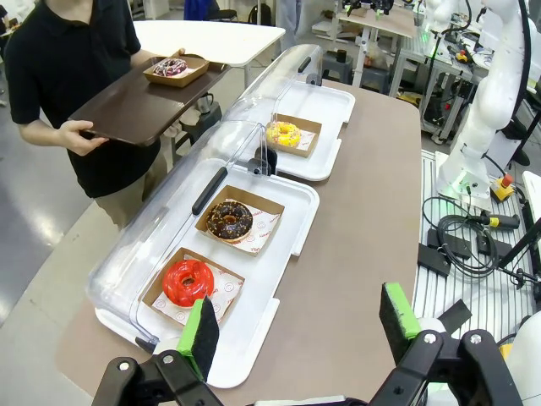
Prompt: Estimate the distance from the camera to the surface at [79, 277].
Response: It's roughly 5 feet from the lens.

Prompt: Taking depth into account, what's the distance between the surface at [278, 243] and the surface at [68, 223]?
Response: I get 5 feet.

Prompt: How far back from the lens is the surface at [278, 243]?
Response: 2 feet.

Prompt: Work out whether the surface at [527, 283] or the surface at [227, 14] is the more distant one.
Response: The surface at [227, 14], by depth.

